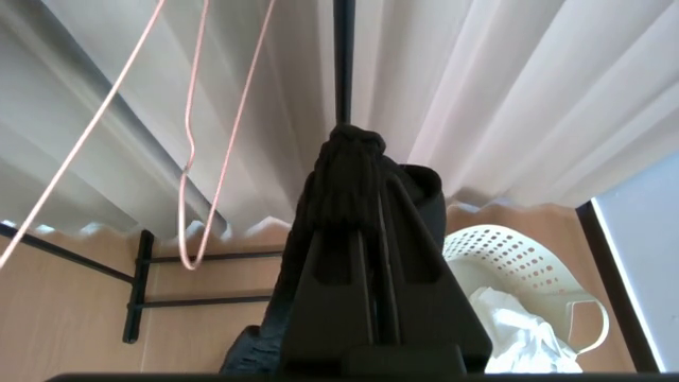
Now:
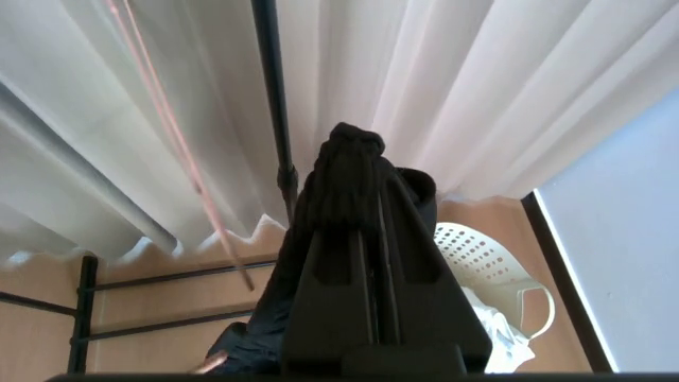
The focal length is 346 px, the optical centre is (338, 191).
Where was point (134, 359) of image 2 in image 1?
[181, 330]
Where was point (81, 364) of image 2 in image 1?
[135, 328]
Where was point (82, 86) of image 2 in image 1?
[160, 72]
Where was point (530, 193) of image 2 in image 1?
[587, 203]
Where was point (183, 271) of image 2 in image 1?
[229, 252]
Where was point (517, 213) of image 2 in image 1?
[571, 222]
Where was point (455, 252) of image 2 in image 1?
[501, 256]
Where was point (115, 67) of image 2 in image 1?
[189, 55]
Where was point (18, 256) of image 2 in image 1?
[89, 228]
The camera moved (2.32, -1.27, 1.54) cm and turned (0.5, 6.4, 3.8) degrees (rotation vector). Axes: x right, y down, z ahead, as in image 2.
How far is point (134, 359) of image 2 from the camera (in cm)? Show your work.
In image 1: (181, 330)
Lens distortion: small
Corrected for the turn = (181, 330) rotated by (-0.5, -6.4, -3.8) degrees = (142, 354)
Disparity in x = 142 − 134 = 8 px, too small to triangulate
Depth by eye ≈ 113.3 cm
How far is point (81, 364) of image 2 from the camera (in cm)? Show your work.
In image 1: (135, 328)
Lens distortion: small
Corrected for the turn = (135, 328) rotated by (-0.5, -6.4, -3.8) degrees = (89, 358)
Disparity in x = 89 − 81 = 8 px, too small to triangulate
Depth by eye ≈ 110.3 cm
